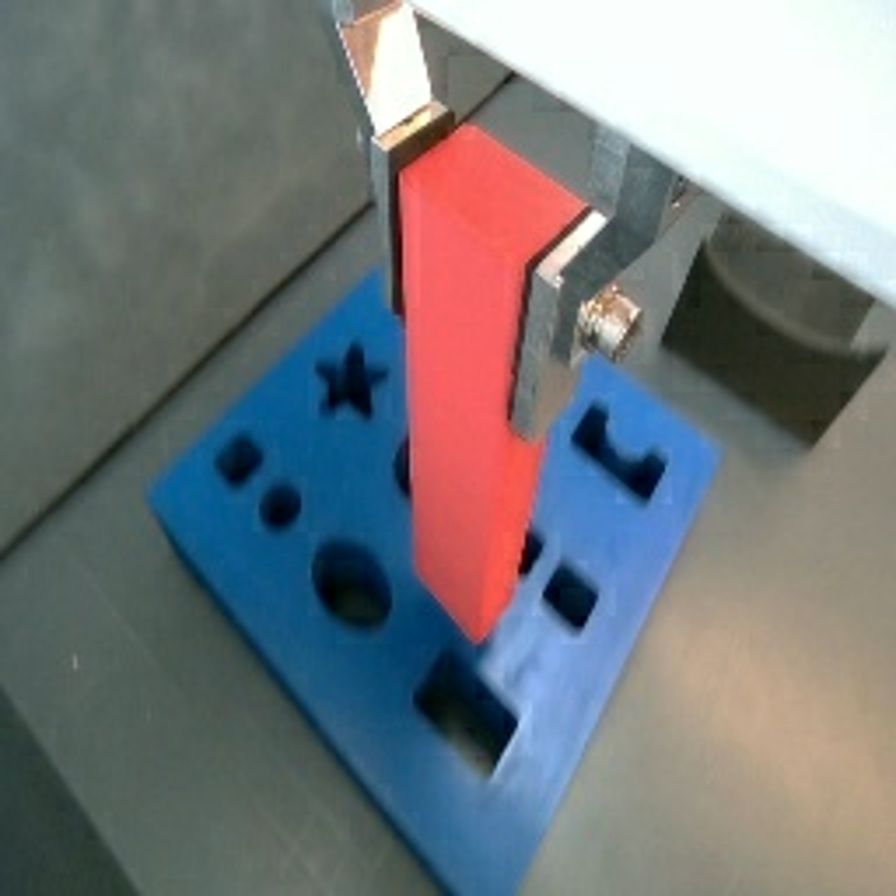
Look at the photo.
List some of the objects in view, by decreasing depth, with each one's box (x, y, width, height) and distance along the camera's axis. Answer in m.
- dark gray curved block: [662, 214, 224, 227], 0.363 m
- blue shape sorting board: [150, 276, 568, 616], 0.310 m

